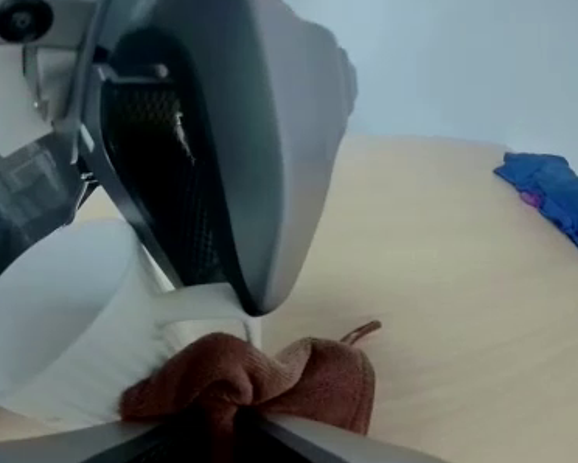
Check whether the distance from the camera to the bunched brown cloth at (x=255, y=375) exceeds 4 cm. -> yes
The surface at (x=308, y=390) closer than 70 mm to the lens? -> no
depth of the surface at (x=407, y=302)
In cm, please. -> Roughly 17.3 cm from the viewpoint.
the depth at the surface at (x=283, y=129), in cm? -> About 4.8 cm.
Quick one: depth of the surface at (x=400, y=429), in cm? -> The camera is 10.4 cm from the surface at (x=400, y=429).
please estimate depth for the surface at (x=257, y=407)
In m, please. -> The depth is 0.086 m.
